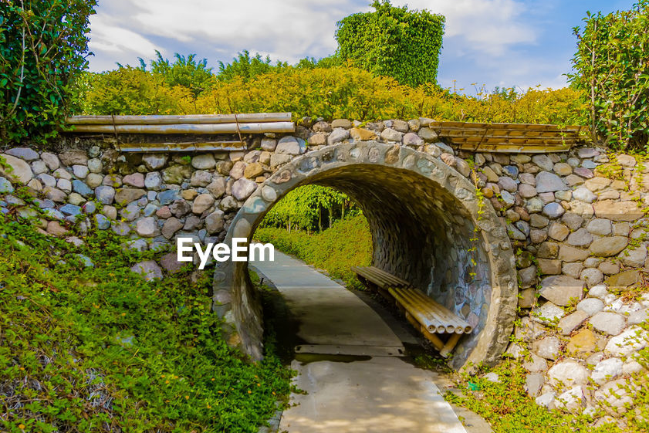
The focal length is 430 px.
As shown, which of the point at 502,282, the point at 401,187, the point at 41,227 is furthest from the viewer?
the point at 401,187

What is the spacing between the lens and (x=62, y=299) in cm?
366

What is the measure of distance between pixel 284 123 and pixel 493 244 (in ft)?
9.58

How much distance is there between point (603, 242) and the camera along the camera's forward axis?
526 centimetres

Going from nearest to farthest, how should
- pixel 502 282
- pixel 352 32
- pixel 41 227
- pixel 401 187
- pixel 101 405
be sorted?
pixel 101 405 → pixel 41 227 → pixel 502 282 → pixel 401 187 → pixel 352 32

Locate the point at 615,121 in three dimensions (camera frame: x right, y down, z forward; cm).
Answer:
(373, -120, 582)

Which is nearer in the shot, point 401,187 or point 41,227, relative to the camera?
point 41,227

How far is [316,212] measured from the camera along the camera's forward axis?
16.4 metres

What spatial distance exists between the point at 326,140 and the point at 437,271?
329cm

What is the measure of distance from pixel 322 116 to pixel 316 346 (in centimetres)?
337

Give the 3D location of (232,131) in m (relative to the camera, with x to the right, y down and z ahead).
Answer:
(-1.11, -1.00, 5.11)

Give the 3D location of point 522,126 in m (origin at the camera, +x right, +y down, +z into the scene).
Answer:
(2.39, -1.07, 5.41)

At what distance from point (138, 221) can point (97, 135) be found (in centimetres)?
117

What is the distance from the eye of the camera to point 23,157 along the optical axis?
469 cm

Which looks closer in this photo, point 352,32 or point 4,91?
point 4,91

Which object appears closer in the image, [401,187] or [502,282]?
[502,282]

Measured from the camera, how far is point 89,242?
4.62 m

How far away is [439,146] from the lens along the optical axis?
551 cm

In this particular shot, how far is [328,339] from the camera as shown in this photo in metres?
6.69

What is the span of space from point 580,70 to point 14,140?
7.15 meters

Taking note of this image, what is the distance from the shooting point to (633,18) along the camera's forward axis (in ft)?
18.8

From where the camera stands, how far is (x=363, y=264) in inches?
492

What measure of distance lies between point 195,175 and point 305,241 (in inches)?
455
